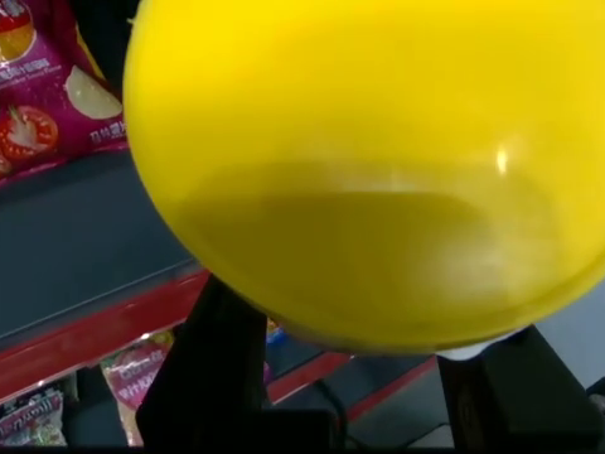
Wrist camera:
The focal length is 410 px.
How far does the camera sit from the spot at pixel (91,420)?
In this image, the depth of the spot at pixel (91,420) is roughly 64.7 centimeters.

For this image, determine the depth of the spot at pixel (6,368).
The distance from the camera to the spot at pixel (6,368) is 29.4 centimeters.

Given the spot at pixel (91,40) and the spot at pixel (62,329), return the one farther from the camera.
Between the spot at pixel (91,40) and the spot at pixel (62,329), the one lying at greater depth is the spot at pixel (91,40).

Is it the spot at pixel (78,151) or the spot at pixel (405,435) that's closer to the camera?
When the spot at pixel (78,151) and the spot at pixel (405,435) are compared by distance to the camera, the closer is the spot at pixel (78,151).

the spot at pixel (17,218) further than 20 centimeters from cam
Yes.

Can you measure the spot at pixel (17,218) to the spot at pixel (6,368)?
The direct distance between the spot at pixel (17,218) and the spot at pixel (6,368) works out to 13.2 centimeters.

